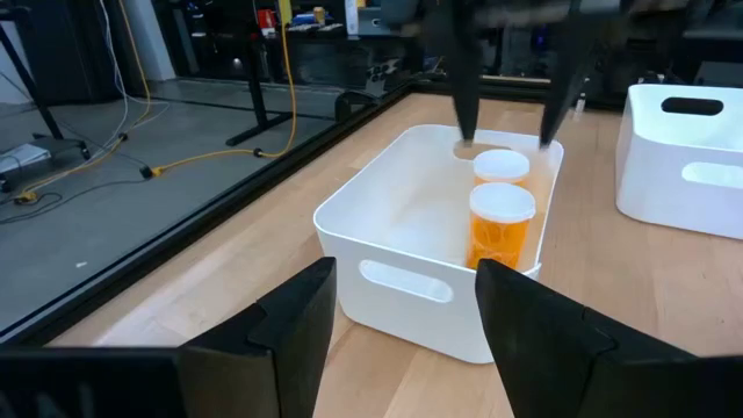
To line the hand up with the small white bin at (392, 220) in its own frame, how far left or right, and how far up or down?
0.6 cm to the right, 7.3 cm down
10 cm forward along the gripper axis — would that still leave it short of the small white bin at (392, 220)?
Yes
